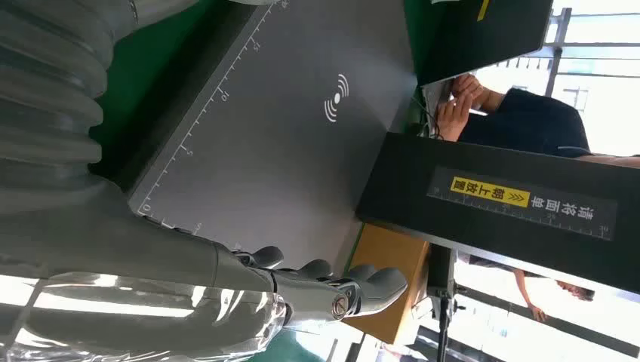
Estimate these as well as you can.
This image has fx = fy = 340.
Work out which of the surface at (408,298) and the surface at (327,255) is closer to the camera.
The surface at (327,255)
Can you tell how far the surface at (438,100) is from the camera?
33.5 inches
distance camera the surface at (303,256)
14.9 inches
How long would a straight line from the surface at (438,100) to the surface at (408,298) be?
20.7 inches
